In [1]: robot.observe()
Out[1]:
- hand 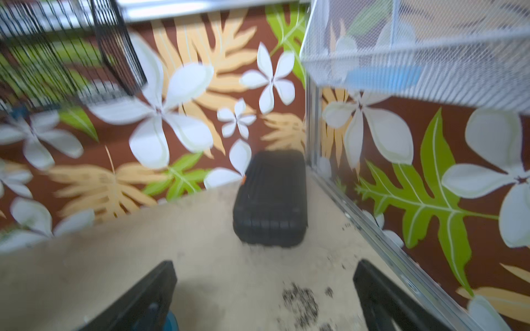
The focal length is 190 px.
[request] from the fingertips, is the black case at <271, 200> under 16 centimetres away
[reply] No.
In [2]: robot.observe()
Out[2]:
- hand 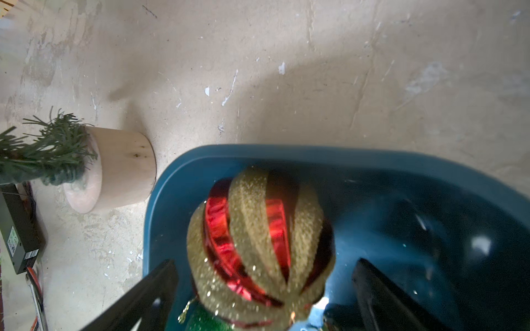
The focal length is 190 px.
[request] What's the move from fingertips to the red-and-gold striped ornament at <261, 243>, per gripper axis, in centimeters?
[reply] 0.1 centimetres to the left, 3.2 centimetres up and 1.2 centimetres back.
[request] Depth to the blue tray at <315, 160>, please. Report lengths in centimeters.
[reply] About 6.6 centimetres.
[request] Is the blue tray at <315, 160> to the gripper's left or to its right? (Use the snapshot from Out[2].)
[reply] Right.
